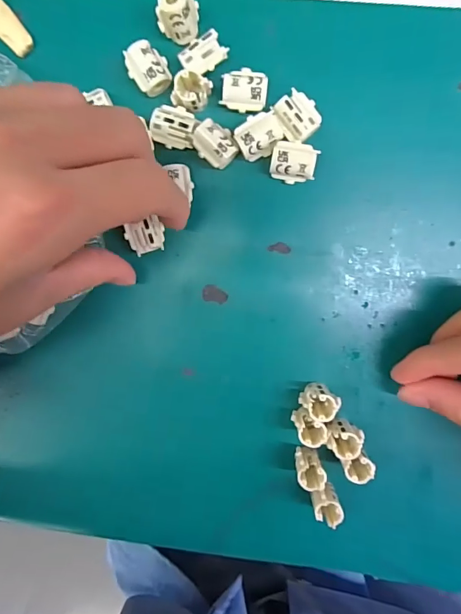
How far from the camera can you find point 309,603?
1.040 ft

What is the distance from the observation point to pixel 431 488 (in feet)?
0.808

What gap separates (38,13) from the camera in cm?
20.6

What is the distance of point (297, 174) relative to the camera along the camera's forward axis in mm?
206

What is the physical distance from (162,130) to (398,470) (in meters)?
0.232

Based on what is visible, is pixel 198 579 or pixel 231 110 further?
pixel 198 579

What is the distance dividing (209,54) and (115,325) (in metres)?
0.162

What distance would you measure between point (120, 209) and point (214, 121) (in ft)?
0.307

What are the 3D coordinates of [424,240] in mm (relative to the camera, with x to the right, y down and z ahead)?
(101, -35, 220)

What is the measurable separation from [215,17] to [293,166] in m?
0.084

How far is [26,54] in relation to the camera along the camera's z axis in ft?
0.685

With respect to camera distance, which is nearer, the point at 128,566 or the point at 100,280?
the point at 100,280

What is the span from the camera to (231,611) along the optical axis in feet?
0.921

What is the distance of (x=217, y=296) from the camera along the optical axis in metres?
0.227

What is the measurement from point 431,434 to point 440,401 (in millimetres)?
51

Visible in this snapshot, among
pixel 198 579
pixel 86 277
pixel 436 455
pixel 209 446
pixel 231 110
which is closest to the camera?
pixel 86 277

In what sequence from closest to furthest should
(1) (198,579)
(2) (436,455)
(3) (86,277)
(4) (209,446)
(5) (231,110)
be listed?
(3) (86,277) < (5) (231,110) < (2) (436,455) < (4) (209,446) < (1) (198,579)

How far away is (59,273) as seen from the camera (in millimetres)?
167

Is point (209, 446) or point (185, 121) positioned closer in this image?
point (185, 121)

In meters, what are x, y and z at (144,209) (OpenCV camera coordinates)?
(-0.032, -0.037, 0.152)

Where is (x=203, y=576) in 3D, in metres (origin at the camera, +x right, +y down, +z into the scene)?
(-0.026, 0.255, 0.402)

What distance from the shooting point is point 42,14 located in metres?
0.206
